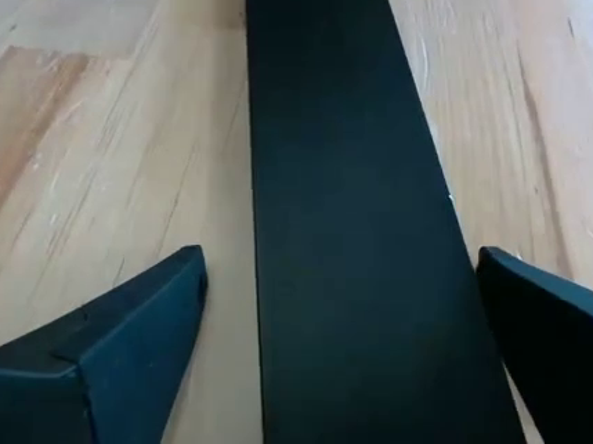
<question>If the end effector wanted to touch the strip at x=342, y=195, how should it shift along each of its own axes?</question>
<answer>Left 0.002 meters / up 0.019 meters / forward 0.002 meters.</answer>
